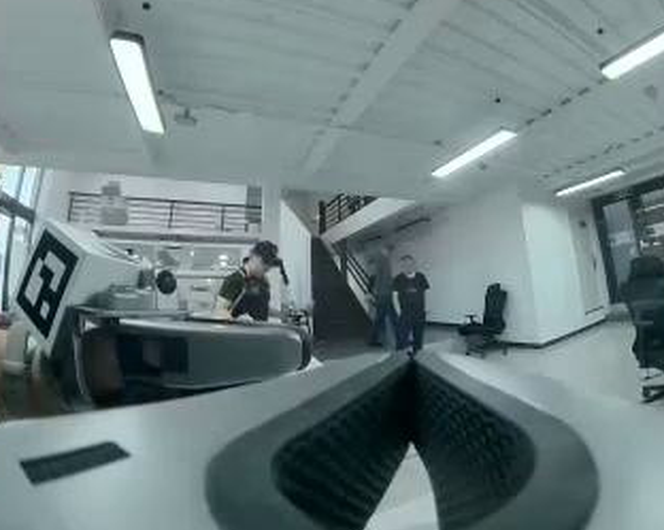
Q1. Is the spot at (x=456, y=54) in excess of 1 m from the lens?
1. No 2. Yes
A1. 2.

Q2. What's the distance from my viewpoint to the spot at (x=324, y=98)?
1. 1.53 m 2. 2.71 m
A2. 2.

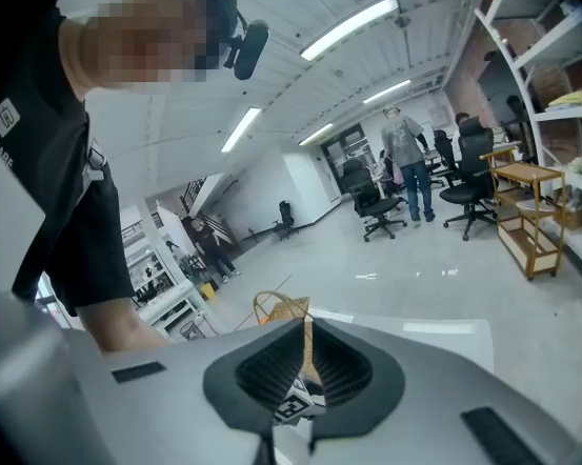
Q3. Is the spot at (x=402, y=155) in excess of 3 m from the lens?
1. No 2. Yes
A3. 1.

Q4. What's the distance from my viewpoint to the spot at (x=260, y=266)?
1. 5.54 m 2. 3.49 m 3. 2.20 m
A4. 2.

